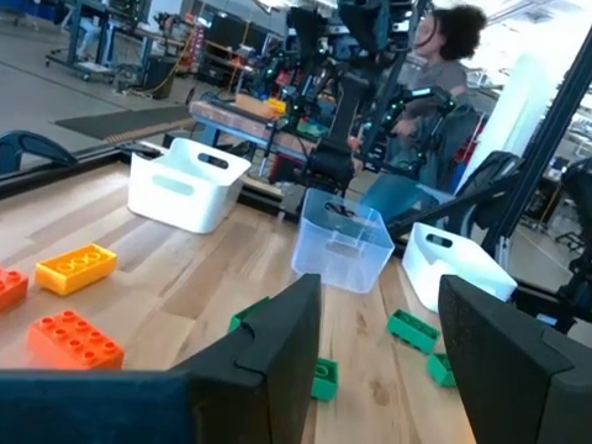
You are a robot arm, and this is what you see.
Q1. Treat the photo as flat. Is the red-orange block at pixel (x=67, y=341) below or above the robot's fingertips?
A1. below

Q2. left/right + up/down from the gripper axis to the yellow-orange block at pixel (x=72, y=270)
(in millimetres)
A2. 270 to the left, then 110 down

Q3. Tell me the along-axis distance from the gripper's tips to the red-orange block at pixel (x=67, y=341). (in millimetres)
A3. 150

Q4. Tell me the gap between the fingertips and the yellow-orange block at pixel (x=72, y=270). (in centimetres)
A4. 37.5

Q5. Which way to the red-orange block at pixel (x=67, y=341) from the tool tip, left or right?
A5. left

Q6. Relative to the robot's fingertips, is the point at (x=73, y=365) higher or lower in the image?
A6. lower

